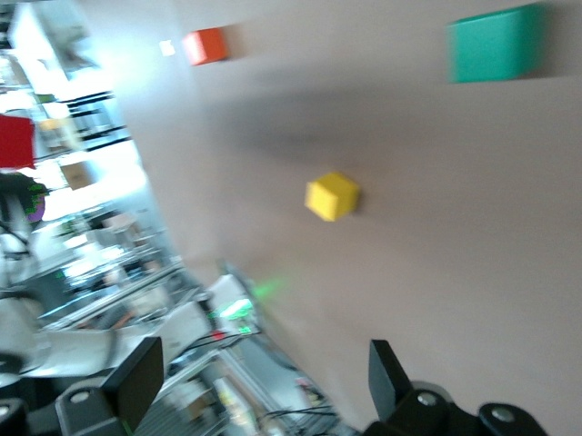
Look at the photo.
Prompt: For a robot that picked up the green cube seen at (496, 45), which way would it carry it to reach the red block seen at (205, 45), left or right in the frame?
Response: Left

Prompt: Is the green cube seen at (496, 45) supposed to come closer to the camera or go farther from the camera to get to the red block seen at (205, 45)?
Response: Farther

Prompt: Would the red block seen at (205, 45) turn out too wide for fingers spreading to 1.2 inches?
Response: Yes

